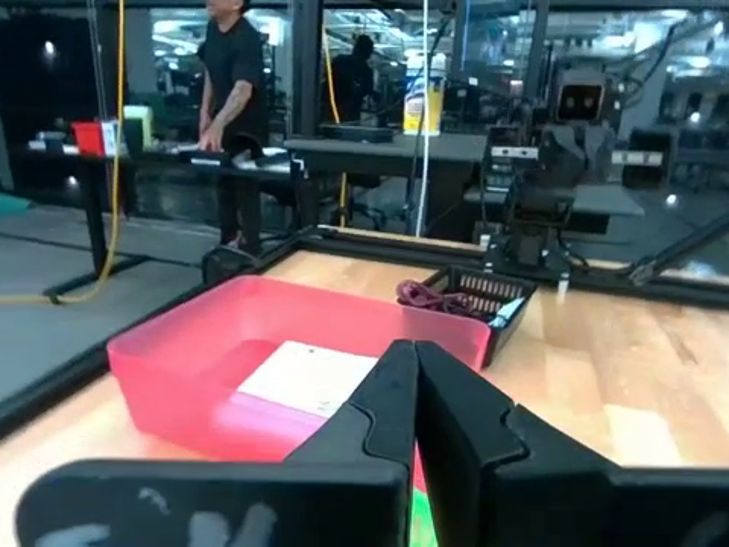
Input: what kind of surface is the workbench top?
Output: It's a light wood tabletop with a black frame along its edge.
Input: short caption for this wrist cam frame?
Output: Gripper over a robot workbench
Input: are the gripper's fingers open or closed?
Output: They look closed, with the tips together.
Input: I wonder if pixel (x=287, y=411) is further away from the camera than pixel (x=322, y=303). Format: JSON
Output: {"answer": false}
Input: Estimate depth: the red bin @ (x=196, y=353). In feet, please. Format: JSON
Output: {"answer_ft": 1.5}
